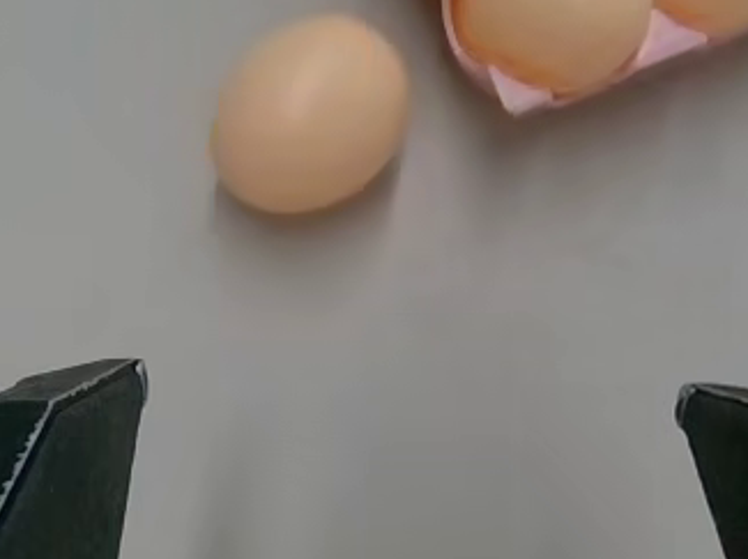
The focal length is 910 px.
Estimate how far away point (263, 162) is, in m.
0.190
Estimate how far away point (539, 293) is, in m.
0.218
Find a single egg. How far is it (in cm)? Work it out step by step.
Pixel: (309, 111)
Opposite edges: (231, 194), (385, 39)
Apparent size = √((385 − 231)² + (194 − 39)²) = 218 px
Physical size ≈ 5.0 cm
Distance = focal length × physical size ÷ apparent size = 910 × 5.0 ÷ 218 = 20.9 cm
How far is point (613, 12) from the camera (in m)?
0.201
